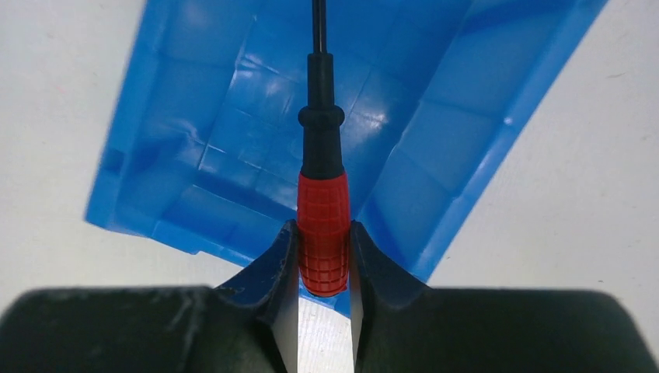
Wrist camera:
Hey, which is nearer the camera, the surface at [227, 218] or the surface at [507, 131]? The surface at [507, 131]
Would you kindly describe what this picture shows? A black gripper holds a tool with a red and black handle above a blue tray on a pale surface.
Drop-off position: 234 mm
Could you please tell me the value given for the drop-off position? 234 mm
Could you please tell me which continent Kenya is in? Africa
Find the depth of the surface at [161, 173]. (Unit: centimeters) No need to be exact. 18 cm
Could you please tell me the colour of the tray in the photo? Blue
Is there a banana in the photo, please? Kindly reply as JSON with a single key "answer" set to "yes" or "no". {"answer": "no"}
Is the surface at [595, 189] nearer the camera than the screwdriver @ [322, 233] is? Answer yes or no. No
